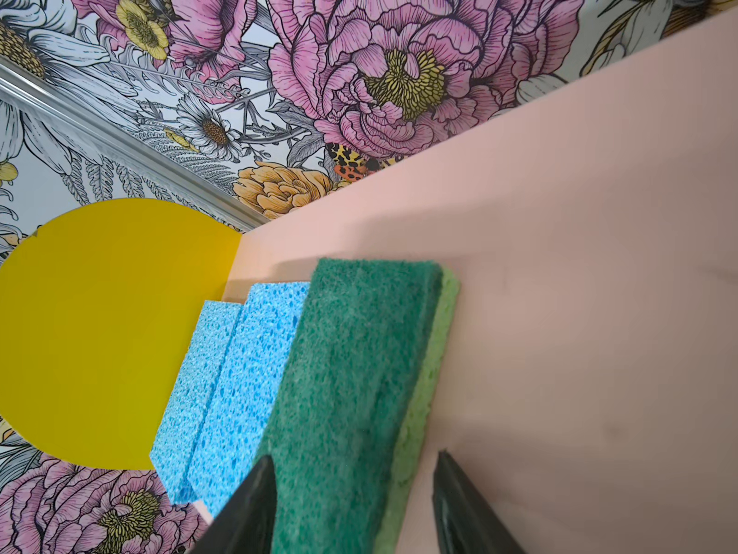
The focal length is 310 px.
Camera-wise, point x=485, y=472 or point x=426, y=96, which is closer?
The closer one is point x=485, y=472.
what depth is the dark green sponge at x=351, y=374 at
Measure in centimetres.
That's 11.2 centimeters.
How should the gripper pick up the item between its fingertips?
Squeeze gently from both sides, then lift.
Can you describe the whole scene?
A green scouring sponge lies on a pale pink surface between the dark tips of a gripper, with light blue sponge-like pieces beside it. A yellow rounded object is to the left. The background has a bold pattern of pink, white and orange flowers.
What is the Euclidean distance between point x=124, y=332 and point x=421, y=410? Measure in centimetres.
Roughly 23.6 centimeters.
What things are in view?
Green scouring sponge, light blue sponge-like pieces, yellow rounded object, pink surface, floral background, metallic strip, gripper tips.
